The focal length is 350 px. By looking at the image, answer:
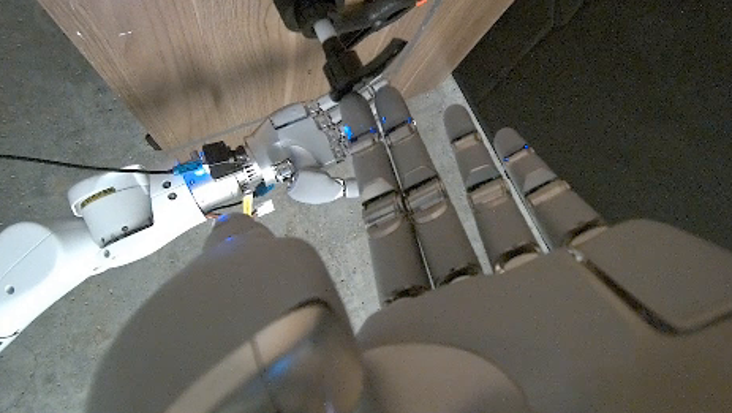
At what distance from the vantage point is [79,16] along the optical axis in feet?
1.08

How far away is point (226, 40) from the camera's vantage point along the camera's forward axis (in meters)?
0.44

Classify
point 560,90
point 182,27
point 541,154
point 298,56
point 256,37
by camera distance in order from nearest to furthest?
point 182,27 < point 256,37 < point 298,56 < point 560,90 < point 541,154

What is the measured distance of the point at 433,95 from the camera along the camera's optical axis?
39.90 inches

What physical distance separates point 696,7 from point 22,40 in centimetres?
154.3

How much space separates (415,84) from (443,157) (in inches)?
8.01

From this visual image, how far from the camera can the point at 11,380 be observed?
0.94 metres

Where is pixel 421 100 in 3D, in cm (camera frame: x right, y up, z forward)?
(16.7, 28.8, 101.2)

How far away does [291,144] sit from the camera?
45.3 cm

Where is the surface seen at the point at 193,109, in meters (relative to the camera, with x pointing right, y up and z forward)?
(-0.250, 0.133, 0.554)

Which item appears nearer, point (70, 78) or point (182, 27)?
point (182, 27)

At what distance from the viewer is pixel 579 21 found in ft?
2.00

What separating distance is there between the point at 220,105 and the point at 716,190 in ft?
2.71

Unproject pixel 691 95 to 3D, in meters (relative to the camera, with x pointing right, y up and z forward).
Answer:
(0.526, 0.164, 0.495)

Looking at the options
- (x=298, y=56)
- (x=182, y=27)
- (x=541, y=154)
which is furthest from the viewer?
(x=541, y=154)

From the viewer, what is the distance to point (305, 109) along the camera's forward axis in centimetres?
45.8

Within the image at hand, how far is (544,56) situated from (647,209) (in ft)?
1.19

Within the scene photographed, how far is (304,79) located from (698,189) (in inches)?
28.05

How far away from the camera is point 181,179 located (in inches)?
17.03

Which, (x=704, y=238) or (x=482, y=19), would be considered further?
(x=482, y=19)

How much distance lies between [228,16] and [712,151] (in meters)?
0.73

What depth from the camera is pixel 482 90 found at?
0.94 m

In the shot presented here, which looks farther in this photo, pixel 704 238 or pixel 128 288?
pixel 128 288
